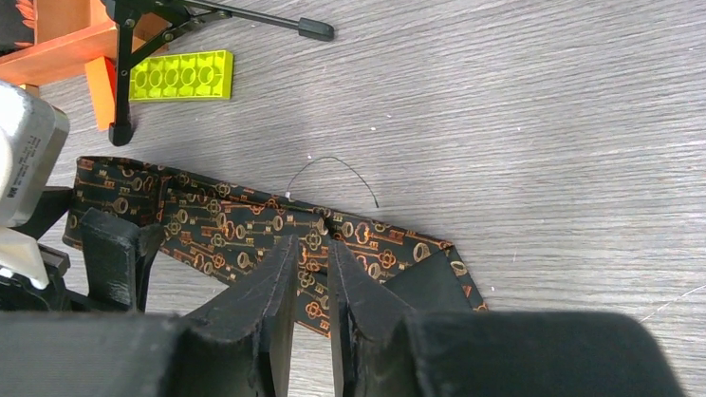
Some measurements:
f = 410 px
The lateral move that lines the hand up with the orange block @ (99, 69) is 172 mm left.
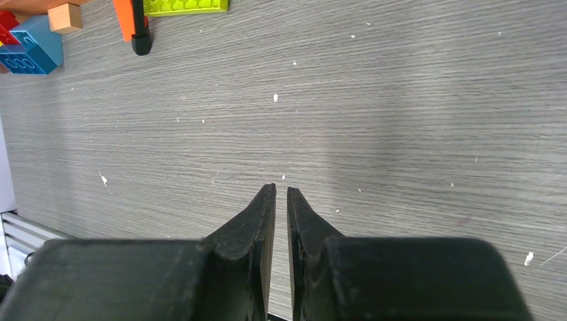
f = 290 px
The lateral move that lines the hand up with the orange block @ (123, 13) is 154 mm left.
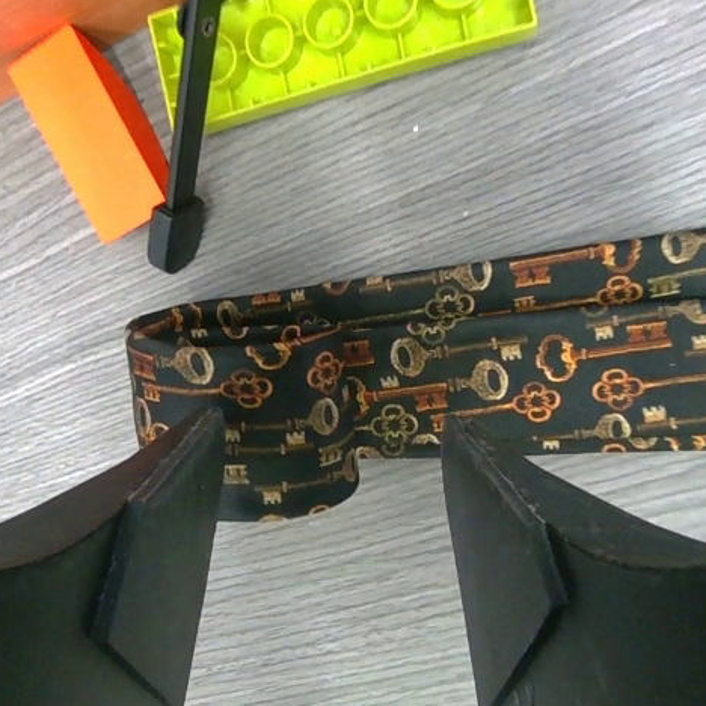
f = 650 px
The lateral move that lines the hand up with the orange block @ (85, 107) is 66 mm left.
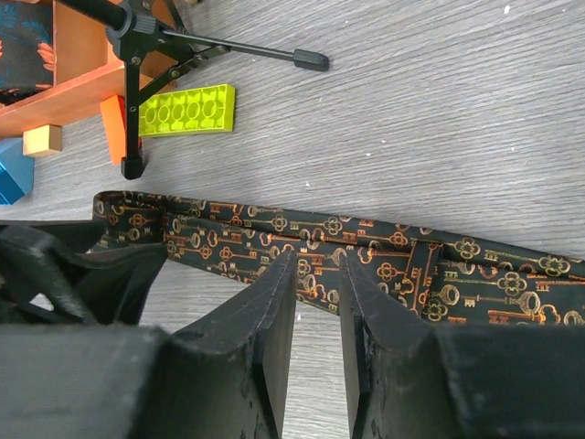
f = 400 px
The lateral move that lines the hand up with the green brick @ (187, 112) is 99 mm left.
